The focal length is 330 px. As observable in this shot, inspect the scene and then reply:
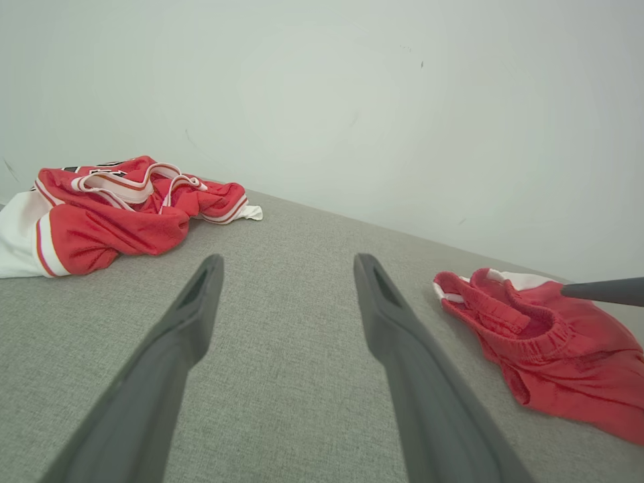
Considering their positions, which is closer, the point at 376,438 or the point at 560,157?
the point at 376,438

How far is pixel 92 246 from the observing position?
0.26 m

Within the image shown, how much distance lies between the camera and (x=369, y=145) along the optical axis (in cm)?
63.9

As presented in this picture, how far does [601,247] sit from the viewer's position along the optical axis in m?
0.69

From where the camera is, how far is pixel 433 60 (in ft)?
1.89

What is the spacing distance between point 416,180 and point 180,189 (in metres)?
0.46

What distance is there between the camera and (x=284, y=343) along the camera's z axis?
0.25m

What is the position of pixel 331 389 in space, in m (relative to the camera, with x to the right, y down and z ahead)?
(0.006, 0.105, 0.229)

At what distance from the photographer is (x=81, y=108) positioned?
0.64 metres

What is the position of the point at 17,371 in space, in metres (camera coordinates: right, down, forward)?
(-0.197, 0.084, 0.180)

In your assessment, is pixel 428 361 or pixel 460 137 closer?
pixel 428 361

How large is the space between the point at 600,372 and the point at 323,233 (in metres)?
0.29

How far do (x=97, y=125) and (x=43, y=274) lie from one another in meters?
0.56

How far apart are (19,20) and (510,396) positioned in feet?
3.24

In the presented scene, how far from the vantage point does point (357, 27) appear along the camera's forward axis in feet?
1.84

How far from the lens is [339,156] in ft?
2.13

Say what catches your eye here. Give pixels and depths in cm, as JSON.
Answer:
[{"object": "shorts", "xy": [559, 355], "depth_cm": 26.5}]

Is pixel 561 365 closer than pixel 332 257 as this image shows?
Yes
